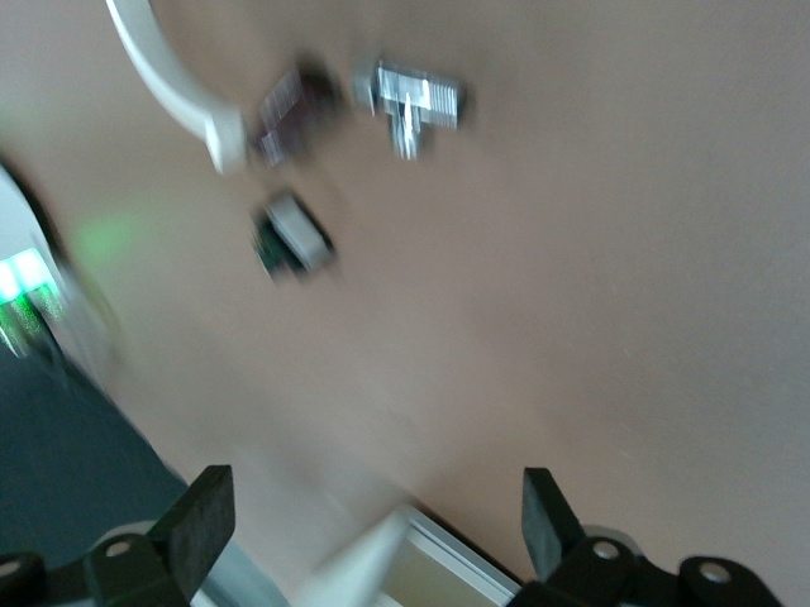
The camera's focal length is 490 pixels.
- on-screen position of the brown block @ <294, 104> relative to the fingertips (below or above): above
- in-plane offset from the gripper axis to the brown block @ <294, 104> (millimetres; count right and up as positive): (-52, 164)
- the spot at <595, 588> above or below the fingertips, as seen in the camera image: below
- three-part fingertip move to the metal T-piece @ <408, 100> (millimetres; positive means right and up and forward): (10, 158, 93)
